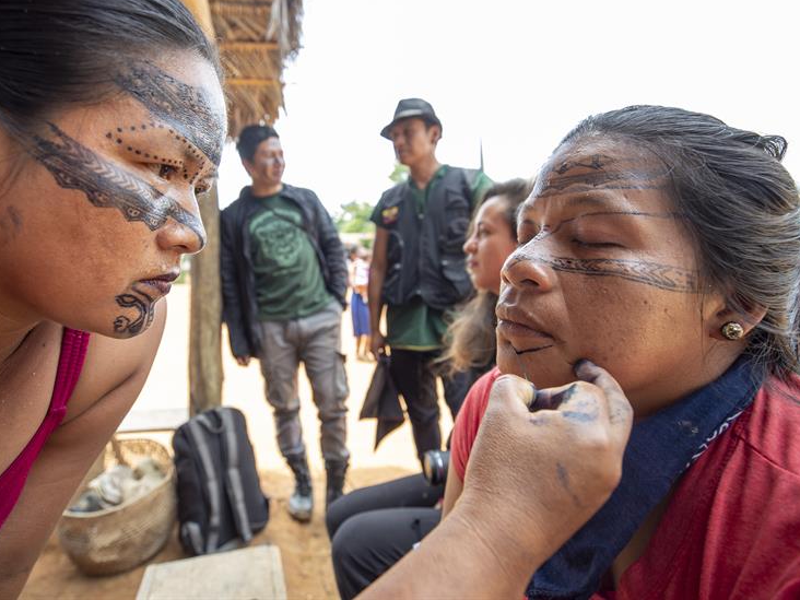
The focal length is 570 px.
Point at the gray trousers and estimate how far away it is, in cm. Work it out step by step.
Pixel: (320, 374)
Edge pixels: (300, 318), (325, 460)
Apparent size = sqrt((325 - 300)^2 + (460 - 318)^2) = 144 px
Real size: about 58.2 cm
Depth = focal length * real size / apparent size = 570 * 58.2 / 144 = 230.4 cm
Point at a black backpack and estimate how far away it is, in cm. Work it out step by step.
Pixel: (218, 482)
Edge pixels: (212, 409), (222, 549)
Apparent size = sqrt((222 - 212)^2 + (549 - 409)^2) = 140 px
Real size: about 49.6 cm
Depth = focal length * real size / apparent size = 570 * 49.6 / 140 = 201.9 cm
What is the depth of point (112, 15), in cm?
87.7
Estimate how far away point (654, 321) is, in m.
0.899
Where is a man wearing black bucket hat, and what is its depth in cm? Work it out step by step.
Pixel: (421, 262)
Edge pixels: (421, 459), (424, 102)
Apparent size = sqrt((424 - 421)^2 + (459 - 102)^2) = 357 px
Real size: about 136.6 cm
Depth = focal length * real size / apparent size = 570 * 136.6 / 357 = 218.1 cm
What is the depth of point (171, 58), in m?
0.918
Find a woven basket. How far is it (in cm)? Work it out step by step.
Pixel: (125, 519)
Edge pixels: (85, 574), (167, 451)
Apparent size = sqrt((167 - 85)^2 + (574 - 451)^2) = 148 px
Real size: about 47.8 cm
Depth = focal length * real size / apparent size = 570 * 47.8 / 148 = 184.1 cm
